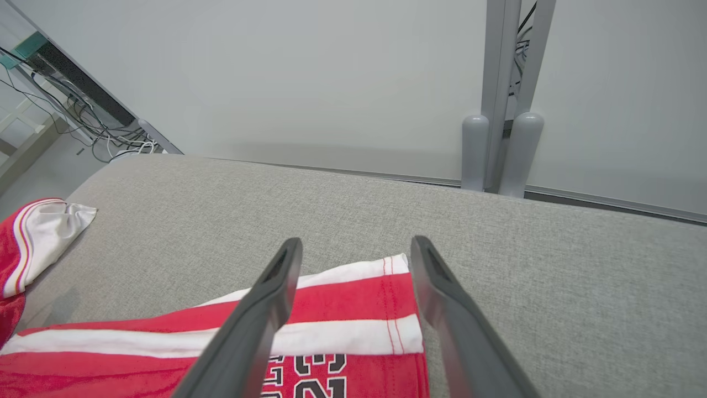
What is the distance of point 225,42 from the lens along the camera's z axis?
0.464 meters

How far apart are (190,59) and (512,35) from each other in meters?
0.556

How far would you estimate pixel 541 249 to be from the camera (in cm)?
18.0

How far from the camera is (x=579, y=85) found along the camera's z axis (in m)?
0.323

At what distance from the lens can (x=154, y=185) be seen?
361 millimetres

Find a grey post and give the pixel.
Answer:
[500, 110]

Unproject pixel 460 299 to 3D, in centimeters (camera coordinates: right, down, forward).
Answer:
(2.9, 2.8, 7.4)

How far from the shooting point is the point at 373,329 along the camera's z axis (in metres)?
0.160

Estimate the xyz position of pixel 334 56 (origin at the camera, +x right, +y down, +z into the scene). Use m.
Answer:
(-0.027, -0.212, 0.410)

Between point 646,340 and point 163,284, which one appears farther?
point 163,284

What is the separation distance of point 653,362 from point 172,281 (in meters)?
0.332

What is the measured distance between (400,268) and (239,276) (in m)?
0.133

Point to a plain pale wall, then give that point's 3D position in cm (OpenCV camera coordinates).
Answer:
(331,72), at (-3.4, -20.1, 43.8)

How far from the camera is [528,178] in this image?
1.596 ft

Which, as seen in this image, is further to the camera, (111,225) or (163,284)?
(111,225)

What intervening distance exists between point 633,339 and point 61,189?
1943 mm

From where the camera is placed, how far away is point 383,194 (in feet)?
0.814

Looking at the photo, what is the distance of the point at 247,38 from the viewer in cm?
43.8

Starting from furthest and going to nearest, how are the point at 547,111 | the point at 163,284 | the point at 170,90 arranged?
the point at 170,90, the point at 547,111, the point at 163,284
